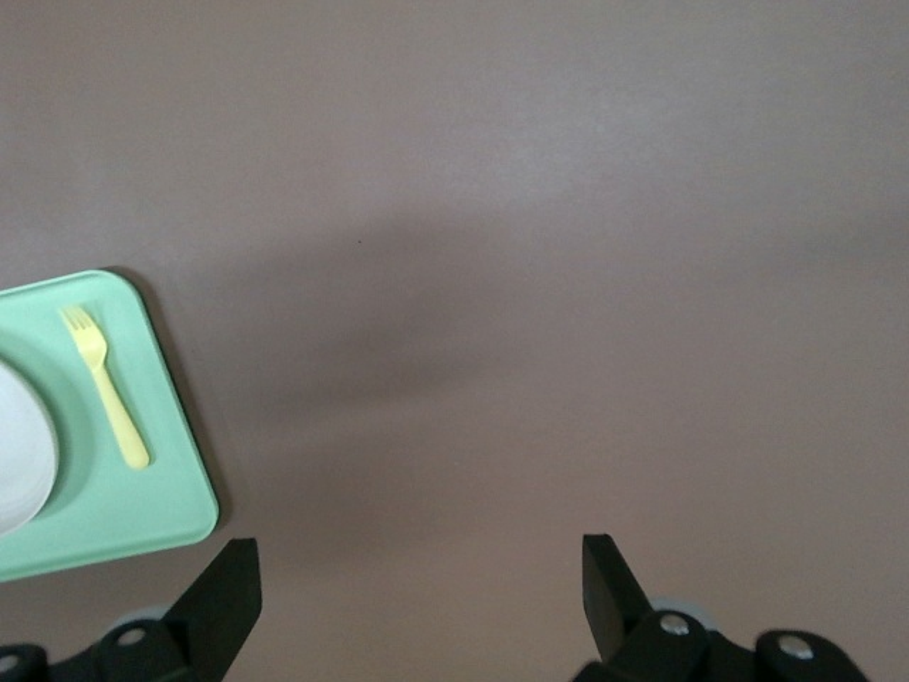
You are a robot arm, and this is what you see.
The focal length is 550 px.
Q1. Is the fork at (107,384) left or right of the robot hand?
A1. left

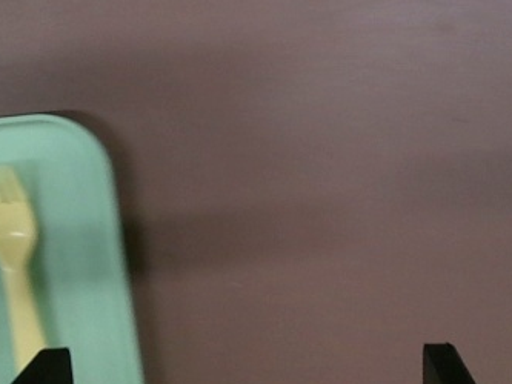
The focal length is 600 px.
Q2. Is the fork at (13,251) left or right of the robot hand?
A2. left

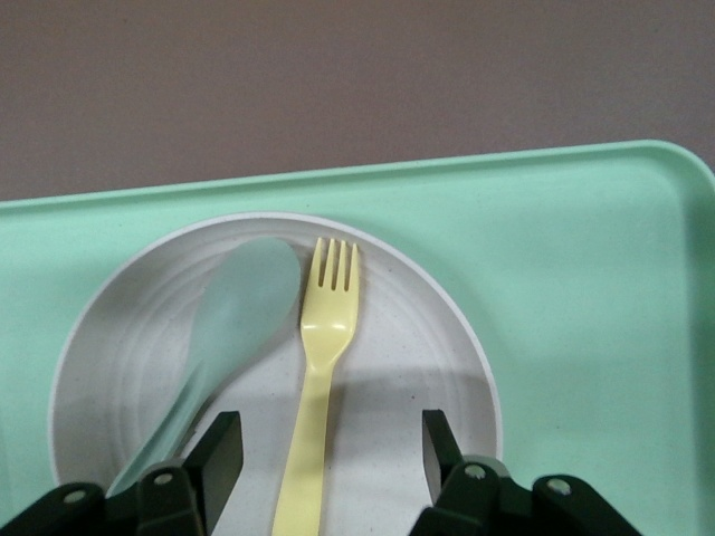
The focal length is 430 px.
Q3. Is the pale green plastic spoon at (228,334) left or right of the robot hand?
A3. left

